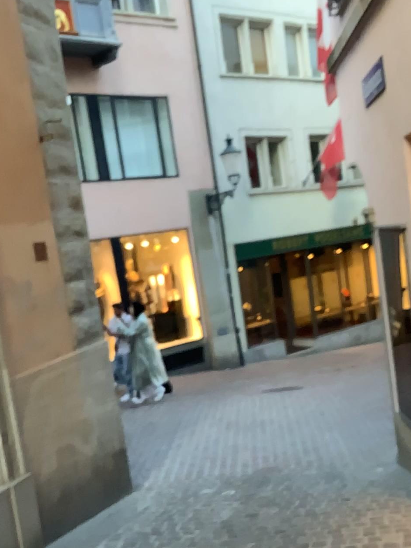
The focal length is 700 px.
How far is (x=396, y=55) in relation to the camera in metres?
4.39

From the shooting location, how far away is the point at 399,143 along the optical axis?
14.7 ft

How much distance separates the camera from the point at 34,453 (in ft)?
15.9

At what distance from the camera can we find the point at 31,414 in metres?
4.89

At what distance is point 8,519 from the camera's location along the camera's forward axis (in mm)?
4427

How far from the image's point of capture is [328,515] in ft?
15.3
